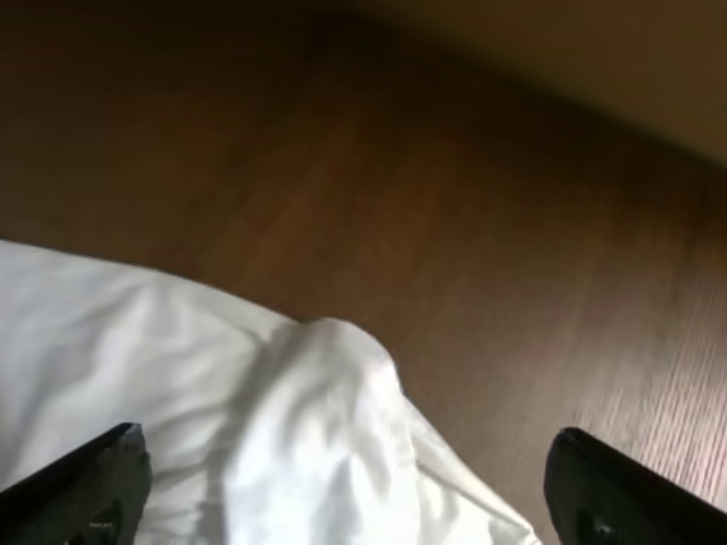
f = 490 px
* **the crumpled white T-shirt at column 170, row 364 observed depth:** 24.5 cm.
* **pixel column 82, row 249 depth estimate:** 26.0 cm.
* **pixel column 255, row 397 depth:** 24.3 cm.
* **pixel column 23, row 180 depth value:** 27.0 cm.
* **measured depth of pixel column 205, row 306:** 25.3 cm.
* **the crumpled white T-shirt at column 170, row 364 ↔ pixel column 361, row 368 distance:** 9.7 cm.
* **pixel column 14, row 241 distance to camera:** 25.9 cm.
